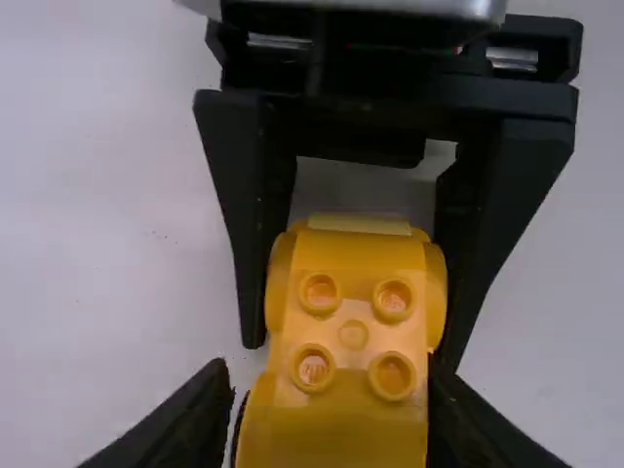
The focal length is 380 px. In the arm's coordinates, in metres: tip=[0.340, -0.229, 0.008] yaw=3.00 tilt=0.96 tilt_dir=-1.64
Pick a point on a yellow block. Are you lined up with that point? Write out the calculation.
Yellow block: at (356, 301)
Going straight down, the gripper lands at: (322, 375)
Error right in the image ~ 0.010 m
Error up in the image ~ 0.015 m
Image right, in the arm's axes = (cos(yaw), sin(yaw)) = (cos(3.00), sin(3.00)) = (-0.990, 0.141)
Image up, in the arm's axes = (-sin(yaw), cos(yaw)) = (-0.141, -0.990)
Move = error right * image right + error up * image up = 0.010 * (-0.990, 0.141) + 0.015 * (-0.141, -0.990) = (-0.012, -0.013) m
Target = tip + move = (0.340, -0.229) + (-0.012, -0.013) = (0.328, -0.242) m
Length of the move = sqrt((-0.012)**2 + (-0.013)**2) = 0.018 m
Lined up (within 0.02 m)? 0.018 < 0.02, so yes
